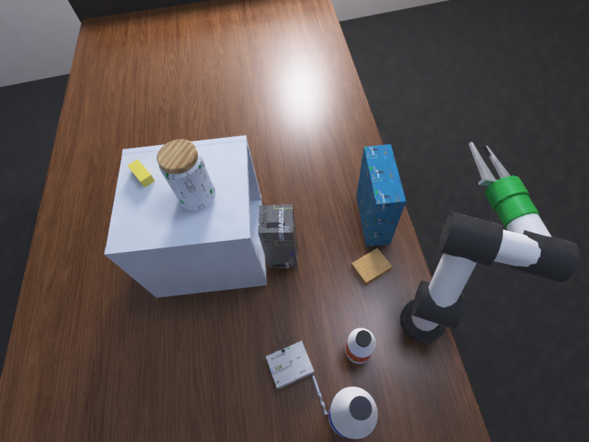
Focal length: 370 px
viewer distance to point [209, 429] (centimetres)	76.9
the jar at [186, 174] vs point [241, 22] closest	jar at [186, 174]
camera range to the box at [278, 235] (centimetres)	78.2
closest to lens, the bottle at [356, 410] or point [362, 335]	bottle at [356, 410]
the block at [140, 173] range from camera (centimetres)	76.1
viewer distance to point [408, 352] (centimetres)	82.0
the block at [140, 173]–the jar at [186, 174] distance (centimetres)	18.2
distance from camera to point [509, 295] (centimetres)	165.0
